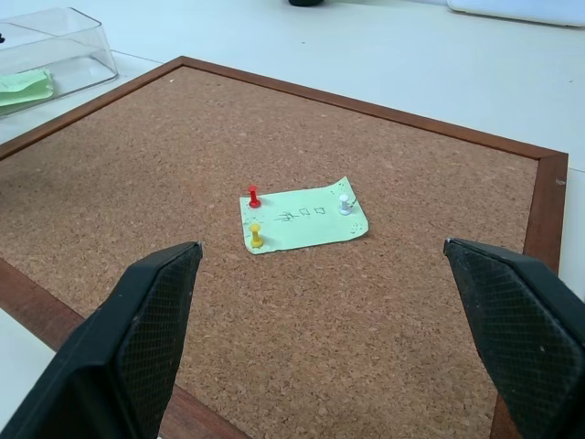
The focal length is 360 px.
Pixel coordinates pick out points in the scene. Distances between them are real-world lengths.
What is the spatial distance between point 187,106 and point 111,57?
162mm

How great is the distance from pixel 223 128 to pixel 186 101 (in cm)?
6.1

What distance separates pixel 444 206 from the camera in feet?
0.73

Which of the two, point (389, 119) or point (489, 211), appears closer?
point (489, 211)

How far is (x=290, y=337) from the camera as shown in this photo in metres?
0.16

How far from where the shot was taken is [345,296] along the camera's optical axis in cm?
17.8

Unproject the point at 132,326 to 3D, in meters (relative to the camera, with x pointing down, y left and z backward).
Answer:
(0.019, 0.027, -0.062)

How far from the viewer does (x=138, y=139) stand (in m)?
0.28

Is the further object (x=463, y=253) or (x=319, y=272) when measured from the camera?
(x=319, y=272)

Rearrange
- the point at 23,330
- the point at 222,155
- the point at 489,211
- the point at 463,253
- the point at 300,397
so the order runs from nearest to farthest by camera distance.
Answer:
1. the point at 463,253
2. the point at 300,397
3. the point at 23,330
4. the point at 489,211
5. the point at 222,155

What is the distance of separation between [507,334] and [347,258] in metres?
0.12

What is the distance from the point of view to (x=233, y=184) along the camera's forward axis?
24.1cm

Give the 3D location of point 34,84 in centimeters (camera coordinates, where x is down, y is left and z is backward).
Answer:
(-13.7, 25.6, -36.2)

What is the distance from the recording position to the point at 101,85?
0.38m

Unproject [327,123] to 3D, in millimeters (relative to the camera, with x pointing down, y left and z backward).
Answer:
(-79, -33, -294)

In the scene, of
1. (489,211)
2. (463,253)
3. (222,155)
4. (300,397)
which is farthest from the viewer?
(222,155)

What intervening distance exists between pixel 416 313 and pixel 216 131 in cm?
20.3

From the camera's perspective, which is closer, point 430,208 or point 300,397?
point 300,397

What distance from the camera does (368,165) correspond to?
0.834ft

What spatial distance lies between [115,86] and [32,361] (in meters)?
0.29

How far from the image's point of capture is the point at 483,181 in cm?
24.0

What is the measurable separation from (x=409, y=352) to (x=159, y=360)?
0.12m

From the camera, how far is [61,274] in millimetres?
190
